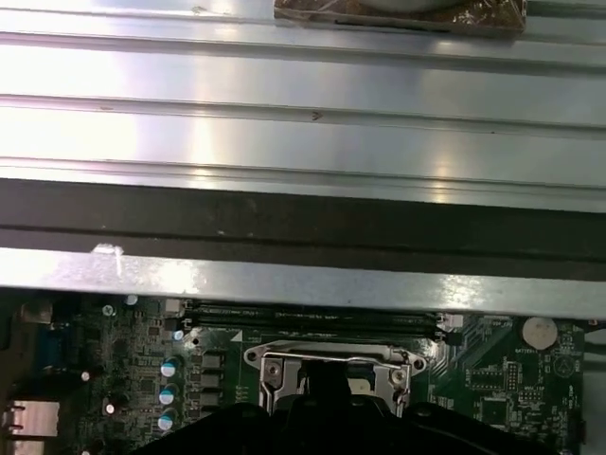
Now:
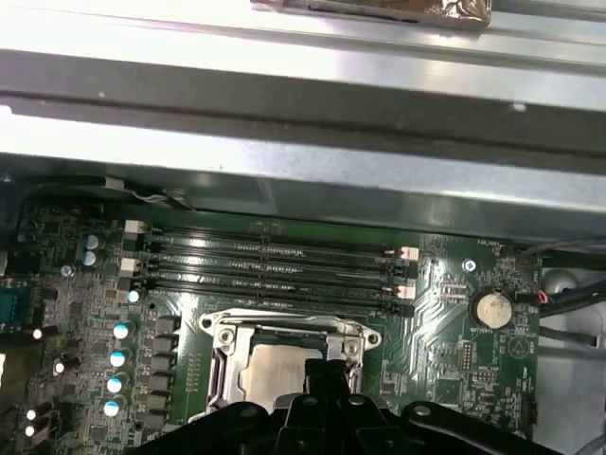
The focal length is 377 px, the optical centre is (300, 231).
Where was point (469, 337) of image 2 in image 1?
[514, 359]
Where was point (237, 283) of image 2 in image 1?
[280, 315]
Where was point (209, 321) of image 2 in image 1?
[254, 354]
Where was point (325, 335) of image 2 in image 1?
[371, 363]
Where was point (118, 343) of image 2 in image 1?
[165, 380]
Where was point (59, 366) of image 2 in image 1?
[109, 407]
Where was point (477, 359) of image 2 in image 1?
[523, 380]
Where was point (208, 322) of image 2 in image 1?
[253, 355]
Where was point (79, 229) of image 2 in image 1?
hidden
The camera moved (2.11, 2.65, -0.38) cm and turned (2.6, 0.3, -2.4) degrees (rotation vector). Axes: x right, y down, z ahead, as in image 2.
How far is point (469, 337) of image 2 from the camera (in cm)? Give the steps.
Same point in image 1: (514, 359)
Lens distortion: small
Corrected for the turn = (514, 359) rotated by (-2.6, -0.3, 2.4) degrees = (509, 387)
Disparity in y = 387 - 337 = 50 px
Pixels from centre = 387 - 231 = 156 px
Depth = (focal length · move down - pixels from centre · move ahead) / disparity = (377 · 2.65 - 156 · (-0.38)) / 50 = (999.05 - (-59.28)) / 50 = 1058.33 / 50 = 21.2 cm
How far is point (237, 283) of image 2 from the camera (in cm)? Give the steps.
Same point in image 1: (280, 315)
Lens distortion: small
Corrected for the turn = (280, 315) rotated by (-2.6, -0.3, 2.4) degrees = (274, 332)
Disparity in y = 332 - 283 = 49 px
Pixels from centre = 332 - 231 = 101 px
Depth = (focal length · move down - pixels from centre · move ahead) / disparity = (377 · 2.65 - 101 · (-0.38)) / 49 = (999.05 - (-38.38)) / 49 = 1037.43 / 49 = 21.2 cm
